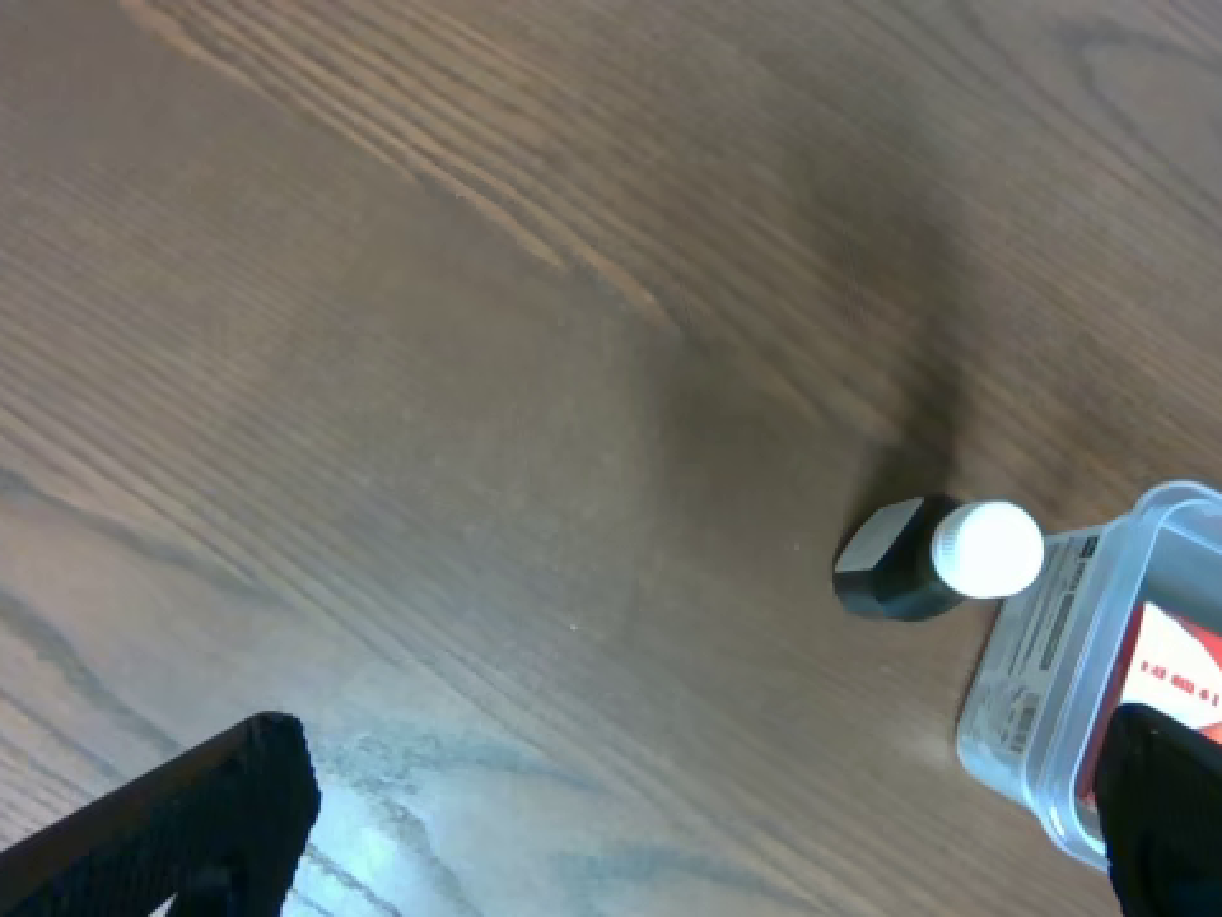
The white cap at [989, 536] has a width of 3 centimeters.
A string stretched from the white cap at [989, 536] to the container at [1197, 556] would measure 12 centimeters.
